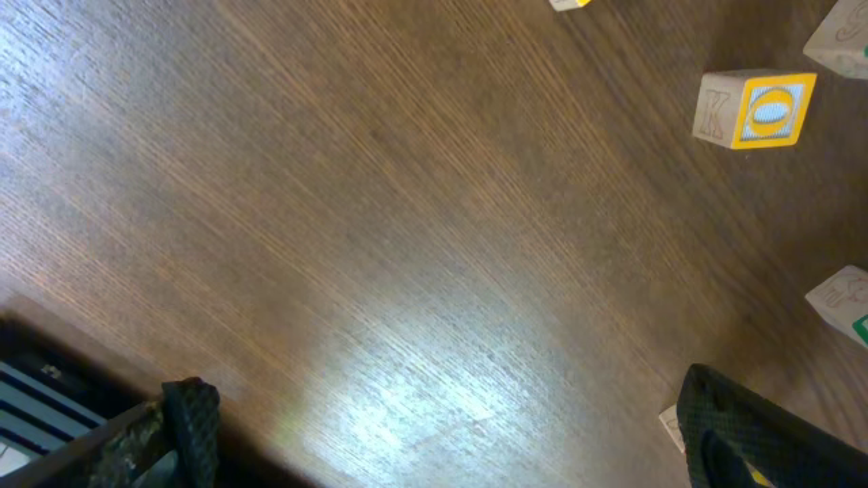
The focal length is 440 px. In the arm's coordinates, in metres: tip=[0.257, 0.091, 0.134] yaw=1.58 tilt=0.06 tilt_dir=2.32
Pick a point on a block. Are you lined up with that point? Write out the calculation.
Block: at (752, 106)
Spot straight below the gripper: (421, 195)
Offset right in the image ≈ 0.141 m
Offset up in the image ≈ 0.050 m
Image right, in the arm's axes = (cos(yaw), sin(yaw)) = (cos(1.58), sin(1.58)) = (-0.009, 1.000)
Image up, in the arm's axes = (-sin(yaw), cos(yaw)) = (-1.000, -0.009)
Move = offset right * image right + offset up * image up = 0.141 * (-0.009, 1.000) + 0.050 * (-1.000, -0.009) = (-0.051, 0.141) m
New position = tip + move = (0.257, 0.091) + (-0.051, 0.141) = (0.206, 0.232) m
Distance to move = sqrt((-0.051)^2 + 0.141^2) = 0.150 m
Lined up (within 0.02 m)? 0.150 >= 0.02, so no
